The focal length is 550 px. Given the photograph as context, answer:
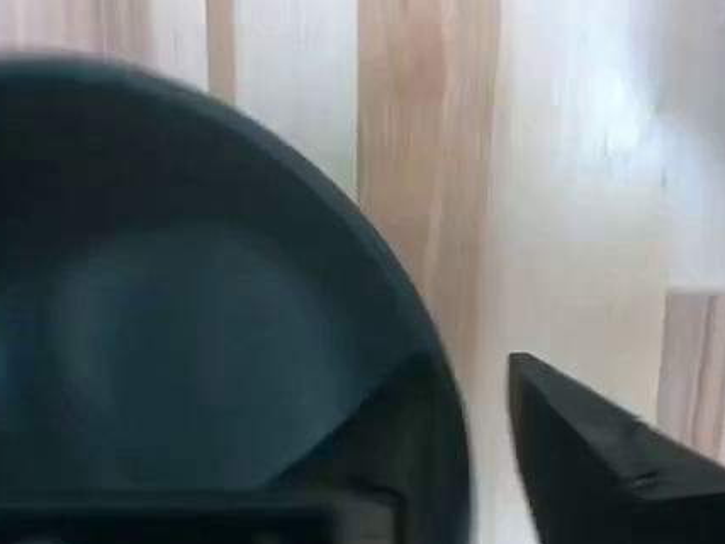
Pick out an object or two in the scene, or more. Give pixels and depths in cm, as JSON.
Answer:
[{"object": "black bowl", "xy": [128, 310], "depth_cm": 16.7}]

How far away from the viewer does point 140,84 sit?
0.153 m

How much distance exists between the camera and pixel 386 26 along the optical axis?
0.154 metres

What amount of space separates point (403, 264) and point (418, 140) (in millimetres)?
36

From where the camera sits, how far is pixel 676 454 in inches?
2.46

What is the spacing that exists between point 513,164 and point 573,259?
3.2 cm

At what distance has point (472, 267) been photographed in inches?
6.24

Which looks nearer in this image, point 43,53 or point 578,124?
point 578,124

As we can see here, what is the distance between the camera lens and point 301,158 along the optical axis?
0.162 meters

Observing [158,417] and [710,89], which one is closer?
[710,89]

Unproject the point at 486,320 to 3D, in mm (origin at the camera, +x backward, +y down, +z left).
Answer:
(-160, 14, -37)

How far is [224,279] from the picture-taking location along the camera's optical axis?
0.529 feet

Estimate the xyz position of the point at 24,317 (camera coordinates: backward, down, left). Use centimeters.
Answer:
(-16.8, 1.3, 9.7)

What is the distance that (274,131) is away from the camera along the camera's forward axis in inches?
6.45

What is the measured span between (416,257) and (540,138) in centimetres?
4.8

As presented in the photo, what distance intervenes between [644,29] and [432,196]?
7.2 cm

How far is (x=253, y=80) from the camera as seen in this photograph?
0.535 ft
